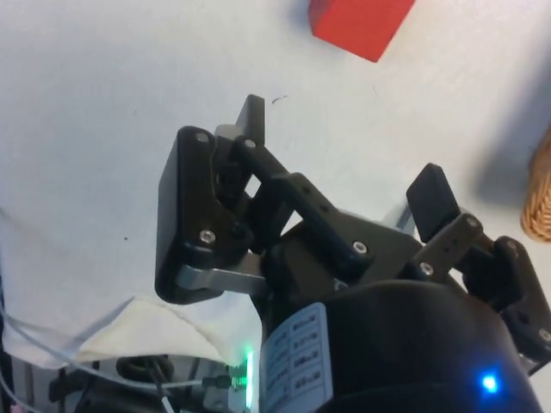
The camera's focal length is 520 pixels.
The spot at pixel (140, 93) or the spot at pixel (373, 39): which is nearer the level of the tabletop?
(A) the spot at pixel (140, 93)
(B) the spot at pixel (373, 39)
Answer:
A
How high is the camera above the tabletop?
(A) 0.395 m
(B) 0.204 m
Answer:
A
